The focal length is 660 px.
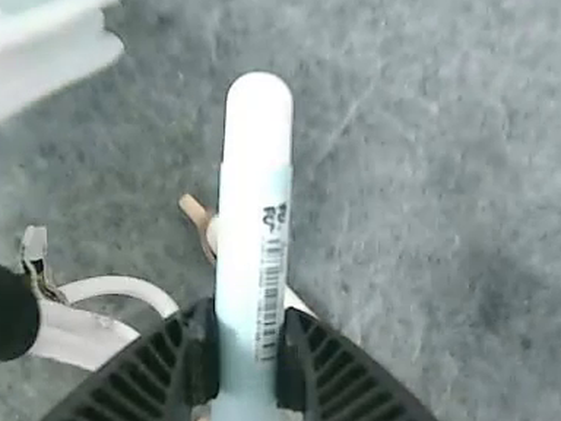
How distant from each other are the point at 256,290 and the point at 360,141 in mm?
145

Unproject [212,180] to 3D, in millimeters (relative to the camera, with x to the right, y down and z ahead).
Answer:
(-26, -11, 249)

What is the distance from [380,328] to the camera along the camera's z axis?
0.729 feet

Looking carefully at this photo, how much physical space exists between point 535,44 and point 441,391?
13.7 centimetres

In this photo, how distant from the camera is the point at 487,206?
235mm

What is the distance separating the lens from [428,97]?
0.25 metres

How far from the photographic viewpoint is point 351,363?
0.11m

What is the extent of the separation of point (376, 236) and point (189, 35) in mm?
114

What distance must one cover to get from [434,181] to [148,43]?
129mm

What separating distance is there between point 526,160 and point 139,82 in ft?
0.50

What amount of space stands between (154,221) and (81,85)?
6.8cm

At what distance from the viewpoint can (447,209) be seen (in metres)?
0.23

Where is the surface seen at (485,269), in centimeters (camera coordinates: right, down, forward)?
(7.1, 2.0, 22.5)

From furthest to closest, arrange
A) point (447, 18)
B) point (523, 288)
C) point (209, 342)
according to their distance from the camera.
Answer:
point (447, 18) > point (523, 288) > point (209, 342)

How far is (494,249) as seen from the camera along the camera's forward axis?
0.23m

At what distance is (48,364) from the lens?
0.23 meters

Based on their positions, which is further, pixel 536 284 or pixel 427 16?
pixel 427 16

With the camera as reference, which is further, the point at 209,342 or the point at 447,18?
the point at 447,18

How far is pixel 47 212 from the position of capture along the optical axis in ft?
0.84

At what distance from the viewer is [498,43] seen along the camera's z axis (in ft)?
0.84

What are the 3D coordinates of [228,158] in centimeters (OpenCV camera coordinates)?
(-0.9, -0.9, 11.1)

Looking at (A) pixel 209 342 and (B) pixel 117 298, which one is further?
(B) pixel 117 298

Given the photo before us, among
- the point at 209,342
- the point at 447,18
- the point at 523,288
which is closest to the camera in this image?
the point at 209,342
